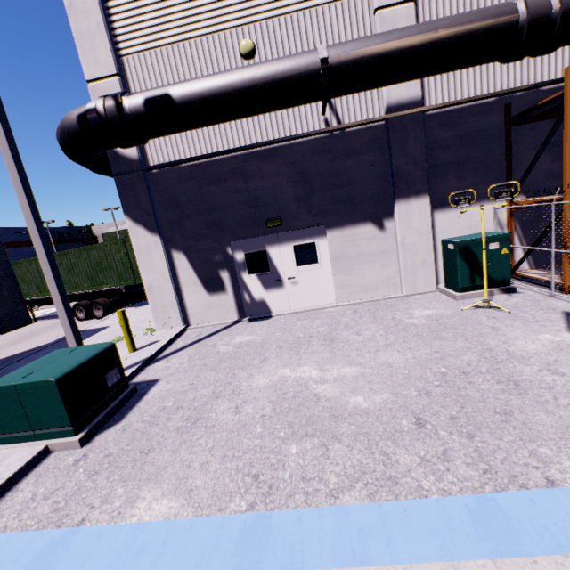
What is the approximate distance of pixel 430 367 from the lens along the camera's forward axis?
15.5 feet

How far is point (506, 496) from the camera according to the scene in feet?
8.21

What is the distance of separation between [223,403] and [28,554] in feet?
8.46

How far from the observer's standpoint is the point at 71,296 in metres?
15.4

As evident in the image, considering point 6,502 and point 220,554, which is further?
point 6,502

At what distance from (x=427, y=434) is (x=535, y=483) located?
99cm

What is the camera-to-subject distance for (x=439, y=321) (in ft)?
21.3

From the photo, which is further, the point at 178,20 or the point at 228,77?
the point at 178,20

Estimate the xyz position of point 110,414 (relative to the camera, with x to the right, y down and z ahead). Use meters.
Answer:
(-3.02, 2.25, 4.95)

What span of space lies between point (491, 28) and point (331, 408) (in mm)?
8287

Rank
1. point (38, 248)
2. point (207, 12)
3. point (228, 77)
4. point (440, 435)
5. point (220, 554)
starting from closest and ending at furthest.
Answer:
1. point (220, 554)
2. point (440, 435)
3. point (38, 248)
4. point (228, 77)
5. point (207, 12)

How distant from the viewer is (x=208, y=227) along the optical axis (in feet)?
28.9

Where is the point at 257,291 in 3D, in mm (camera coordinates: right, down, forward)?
(-879, 216, 9227)

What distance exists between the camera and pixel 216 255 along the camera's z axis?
8984 millimetres

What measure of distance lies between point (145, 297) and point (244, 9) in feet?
43.2

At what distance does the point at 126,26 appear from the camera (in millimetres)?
7828

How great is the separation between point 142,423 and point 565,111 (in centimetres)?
1015

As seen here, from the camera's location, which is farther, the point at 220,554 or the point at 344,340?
the point at 344,340

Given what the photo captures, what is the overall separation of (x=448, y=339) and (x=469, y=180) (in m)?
5.17

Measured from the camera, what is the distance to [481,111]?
770 centimetres

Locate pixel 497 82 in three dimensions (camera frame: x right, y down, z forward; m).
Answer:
(5.62, -5.36, 7.54)

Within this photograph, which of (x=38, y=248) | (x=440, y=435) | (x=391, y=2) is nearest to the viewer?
(x=440, y=435)

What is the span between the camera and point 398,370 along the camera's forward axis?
4828mm
